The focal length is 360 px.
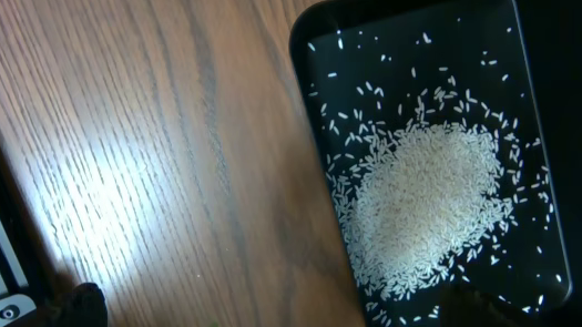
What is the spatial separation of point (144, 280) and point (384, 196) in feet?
0.586

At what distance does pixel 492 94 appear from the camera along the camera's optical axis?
0.269 m

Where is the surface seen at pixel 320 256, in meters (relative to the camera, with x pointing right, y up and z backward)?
(0.021, -0.067, -0.260)

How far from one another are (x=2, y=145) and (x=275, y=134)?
180mm

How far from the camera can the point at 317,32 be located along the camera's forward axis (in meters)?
0.243

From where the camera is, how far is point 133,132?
235mm

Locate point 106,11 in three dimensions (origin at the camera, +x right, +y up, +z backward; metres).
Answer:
(-0.120, 0.099, -0.228)

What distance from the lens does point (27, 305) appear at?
0.210 meters

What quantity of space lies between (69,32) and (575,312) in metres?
0.413

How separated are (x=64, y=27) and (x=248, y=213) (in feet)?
0.563

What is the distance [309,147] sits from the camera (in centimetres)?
25.3

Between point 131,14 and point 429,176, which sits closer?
point 131,14

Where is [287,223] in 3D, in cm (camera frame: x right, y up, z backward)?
(-0.3, -4.2, -25.4)

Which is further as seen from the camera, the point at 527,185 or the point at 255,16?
the point at 527,185

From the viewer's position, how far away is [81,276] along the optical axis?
23.6 cm

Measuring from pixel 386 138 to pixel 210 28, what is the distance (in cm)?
14.2

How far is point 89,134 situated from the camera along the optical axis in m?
0.231

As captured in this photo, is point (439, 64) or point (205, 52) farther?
point (439, 64)

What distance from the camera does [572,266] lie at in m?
0.285

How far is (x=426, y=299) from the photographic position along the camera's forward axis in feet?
0.890
